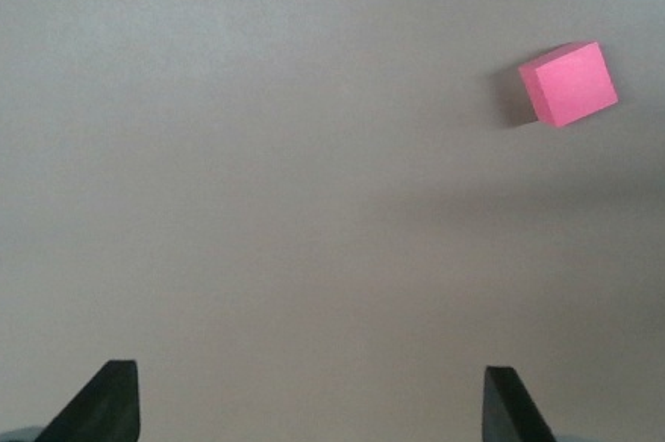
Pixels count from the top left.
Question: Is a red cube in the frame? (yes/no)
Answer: Yes.

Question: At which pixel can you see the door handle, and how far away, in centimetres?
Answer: This photo doesn't show any door handle.

